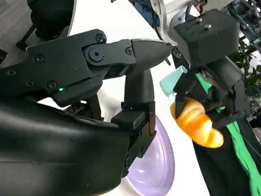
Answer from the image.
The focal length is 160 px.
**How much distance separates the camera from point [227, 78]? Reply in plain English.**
From the viewpoint of this photo, point [227, 78] is 0.184 metres away.

